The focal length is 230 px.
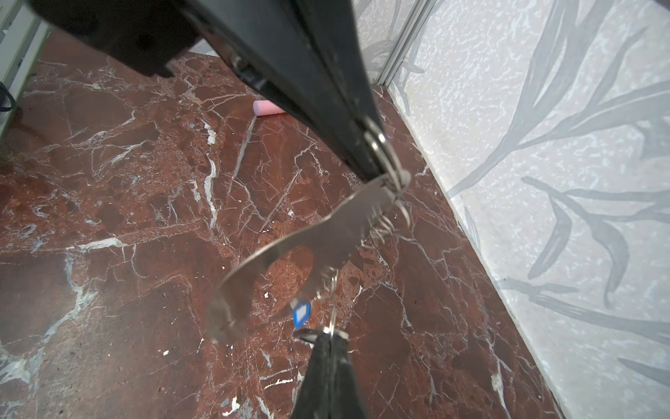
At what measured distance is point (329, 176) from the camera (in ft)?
1.456

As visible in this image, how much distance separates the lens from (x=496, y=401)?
340 mm

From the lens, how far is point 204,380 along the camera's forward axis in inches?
9.71

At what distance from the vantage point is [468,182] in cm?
52.1

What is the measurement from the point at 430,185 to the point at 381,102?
0.861 ft

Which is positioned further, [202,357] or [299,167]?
[299,167]

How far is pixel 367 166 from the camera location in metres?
0.076

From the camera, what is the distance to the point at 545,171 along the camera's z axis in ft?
1.318

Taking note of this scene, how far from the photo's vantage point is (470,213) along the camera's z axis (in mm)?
520

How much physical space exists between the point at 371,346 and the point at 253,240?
212 millimetres

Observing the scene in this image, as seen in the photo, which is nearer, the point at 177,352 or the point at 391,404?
the point at 177,352

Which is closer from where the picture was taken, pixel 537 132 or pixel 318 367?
pixel 318 367

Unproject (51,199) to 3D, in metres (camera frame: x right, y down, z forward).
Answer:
(-0.327, -0.014, 0.280)

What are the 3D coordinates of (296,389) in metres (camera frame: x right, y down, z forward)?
(-0.034, 0.190, 0.269)

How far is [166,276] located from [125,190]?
0.424 ft

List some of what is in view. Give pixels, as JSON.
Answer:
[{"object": "keyring", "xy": [344, 225]}]

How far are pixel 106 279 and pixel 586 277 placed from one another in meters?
0.656

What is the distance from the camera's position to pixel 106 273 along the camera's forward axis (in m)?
0.263
